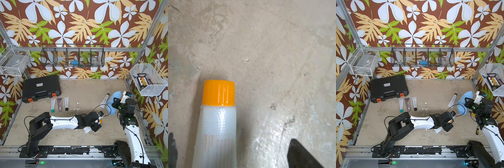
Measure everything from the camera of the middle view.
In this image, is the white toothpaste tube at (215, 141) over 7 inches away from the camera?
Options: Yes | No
No

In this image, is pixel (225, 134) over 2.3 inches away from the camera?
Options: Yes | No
Yes

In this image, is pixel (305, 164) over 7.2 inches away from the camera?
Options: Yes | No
No

